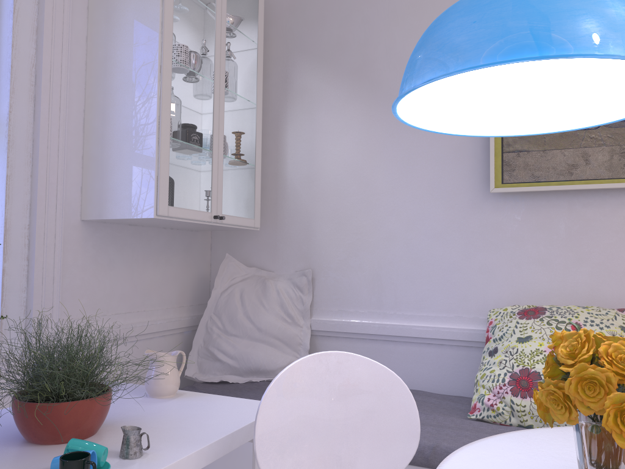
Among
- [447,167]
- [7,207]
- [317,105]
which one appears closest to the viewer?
[7,207]

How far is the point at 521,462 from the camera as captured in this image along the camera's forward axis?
1.22m

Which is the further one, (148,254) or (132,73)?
(148,254)

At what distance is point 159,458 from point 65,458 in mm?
246

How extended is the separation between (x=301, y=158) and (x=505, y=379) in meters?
1.52

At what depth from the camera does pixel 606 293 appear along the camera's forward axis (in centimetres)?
229

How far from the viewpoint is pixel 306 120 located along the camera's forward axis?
9.54ft

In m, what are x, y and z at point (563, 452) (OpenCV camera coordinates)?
(0.60, 0.52, 1.29)

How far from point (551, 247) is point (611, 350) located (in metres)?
1.63

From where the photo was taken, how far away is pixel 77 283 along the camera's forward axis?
2.23m

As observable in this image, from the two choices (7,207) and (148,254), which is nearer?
(7,207)

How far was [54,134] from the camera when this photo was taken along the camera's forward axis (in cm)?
213

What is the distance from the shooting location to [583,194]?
7.69 ft

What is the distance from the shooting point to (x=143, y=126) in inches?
84.3

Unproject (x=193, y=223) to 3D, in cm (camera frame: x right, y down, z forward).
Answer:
(-53, -5, 240)

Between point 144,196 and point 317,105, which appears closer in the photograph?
point 144,196

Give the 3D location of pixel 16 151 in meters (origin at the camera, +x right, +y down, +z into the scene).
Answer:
(-1.11, -0.31, 2.03)

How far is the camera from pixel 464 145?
256 centimetres

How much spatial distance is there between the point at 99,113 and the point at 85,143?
0.46 ft

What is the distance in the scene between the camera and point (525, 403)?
6.34ft

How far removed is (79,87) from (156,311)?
1.10 m

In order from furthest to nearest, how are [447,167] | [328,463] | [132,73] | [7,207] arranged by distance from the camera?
[447,167] > [132,73] > [7,207] > [328,463]

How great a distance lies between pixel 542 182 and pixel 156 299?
6.18ft
